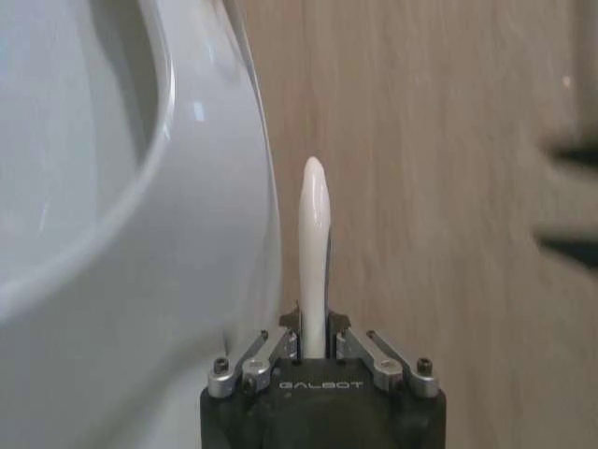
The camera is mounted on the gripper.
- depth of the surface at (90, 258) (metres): 0.142
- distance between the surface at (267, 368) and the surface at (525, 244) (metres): 0.409
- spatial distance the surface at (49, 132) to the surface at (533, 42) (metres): 0.529
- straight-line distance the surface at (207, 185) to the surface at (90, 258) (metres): 0.076
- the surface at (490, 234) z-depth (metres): 0.415
